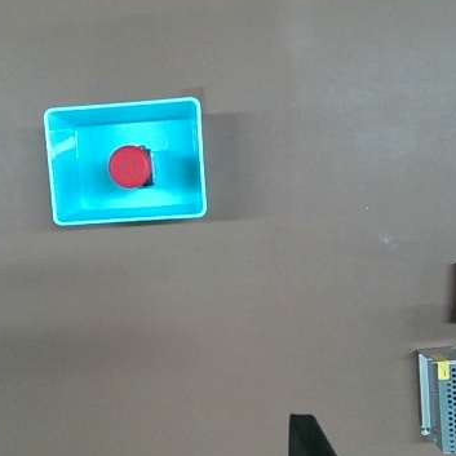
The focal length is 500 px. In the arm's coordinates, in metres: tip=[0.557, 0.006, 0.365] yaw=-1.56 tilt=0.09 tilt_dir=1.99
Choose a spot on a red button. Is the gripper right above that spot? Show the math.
Red button: at (129, 163)
Going straight down, the gripper lands at: (194, 254)
Offset right in the picture ≈ -0.053 m
Offset up in the picture ≈ 0.096 m
Picture right, in the arm's axes = (cos(yaw), sin(yaw)) = (cos(-1.56), sin(-1.56)) = (0.011, -1.000)
Picture up, in the arm's axes = (-sin(yaw), cos(yaw)) = (1.000, 0.011)
Move = offset right × picture right + offset up × picture up = -0.053 × (0.011, -1.000) + 0.096 × (1.000, 0.011) = (0.095, 0.054) m
Target = tip + move = (0.557, 0.006) + (0.095, 0.054) = (0.652, 0.060) m
Length of the move = √(0.095² + 0.054²) = 0.109 m
Lined up (within 0.02 m)? 0.109 ≥ 0.02, so no
